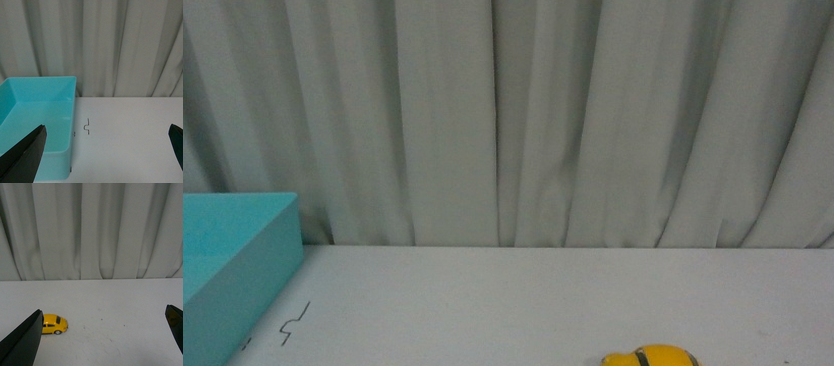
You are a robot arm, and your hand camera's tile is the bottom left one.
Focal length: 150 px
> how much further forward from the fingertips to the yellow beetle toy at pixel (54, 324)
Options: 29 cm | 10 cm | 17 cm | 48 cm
17 cm
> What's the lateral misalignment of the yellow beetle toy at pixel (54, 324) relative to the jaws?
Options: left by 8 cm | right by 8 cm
left by 8 cm
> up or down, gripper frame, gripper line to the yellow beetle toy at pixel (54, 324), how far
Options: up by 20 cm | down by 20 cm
down by 20 cm
